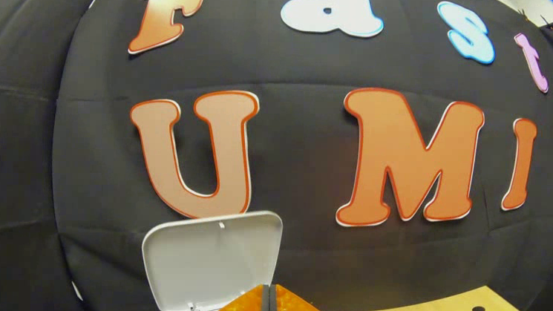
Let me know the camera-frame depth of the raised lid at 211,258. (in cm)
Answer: around 28.4 cm
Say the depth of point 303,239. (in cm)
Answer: around 49.5 cm
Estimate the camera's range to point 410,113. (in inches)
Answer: around 17.1 in
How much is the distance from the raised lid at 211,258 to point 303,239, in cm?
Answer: around 26.3 cm
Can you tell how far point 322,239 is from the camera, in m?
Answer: around 0.491 m
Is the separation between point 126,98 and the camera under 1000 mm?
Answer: yes
